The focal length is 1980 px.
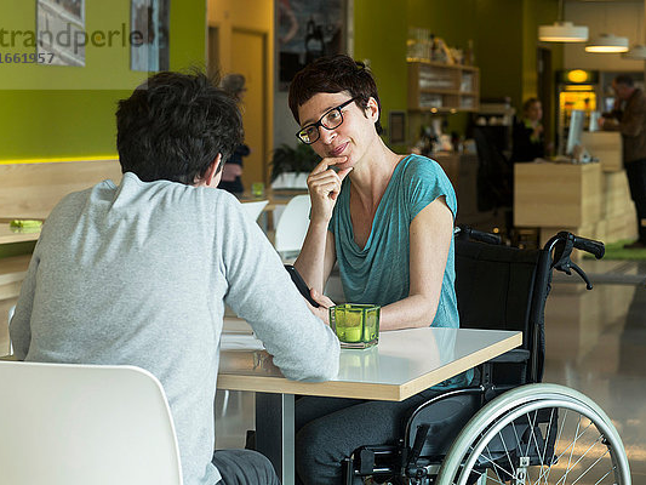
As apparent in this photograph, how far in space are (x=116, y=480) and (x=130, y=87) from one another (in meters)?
10.1

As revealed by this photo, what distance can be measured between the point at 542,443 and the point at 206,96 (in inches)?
58.9

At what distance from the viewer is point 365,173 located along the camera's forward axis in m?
4.89

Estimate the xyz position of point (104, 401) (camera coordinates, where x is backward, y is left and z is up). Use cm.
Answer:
(-286, 32, -23)

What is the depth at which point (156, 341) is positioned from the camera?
3.11 m

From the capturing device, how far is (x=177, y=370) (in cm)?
314

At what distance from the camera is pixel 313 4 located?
20.0m

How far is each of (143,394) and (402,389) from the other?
645mm

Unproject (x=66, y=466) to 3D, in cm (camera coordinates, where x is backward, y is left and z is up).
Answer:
(-293, 38, -33)

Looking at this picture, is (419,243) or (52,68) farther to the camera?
(52,68)

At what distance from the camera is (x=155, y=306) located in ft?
10.2

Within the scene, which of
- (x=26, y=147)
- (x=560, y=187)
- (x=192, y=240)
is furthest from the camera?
(x=560, y=187)

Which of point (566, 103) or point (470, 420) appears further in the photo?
point (566, 103)

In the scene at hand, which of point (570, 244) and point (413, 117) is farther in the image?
point (413, 117)

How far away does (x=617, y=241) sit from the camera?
20706 mm

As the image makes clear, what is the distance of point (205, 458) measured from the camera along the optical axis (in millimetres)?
3288

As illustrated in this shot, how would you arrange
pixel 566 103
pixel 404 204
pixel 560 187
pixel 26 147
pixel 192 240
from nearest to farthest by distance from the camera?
pixel 192 240
pixel 404 204
pixel 26 147
pixel 560 187
pixel 566 103

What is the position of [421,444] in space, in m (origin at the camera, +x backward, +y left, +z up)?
(-4.18, -0.21, -0.43)

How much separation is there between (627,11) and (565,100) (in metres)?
2.69

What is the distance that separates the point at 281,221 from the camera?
10.7 m

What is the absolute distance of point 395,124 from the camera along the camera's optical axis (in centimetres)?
2248

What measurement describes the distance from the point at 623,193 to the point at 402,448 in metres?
17.6

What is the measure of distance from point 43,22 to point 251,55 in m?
9.40
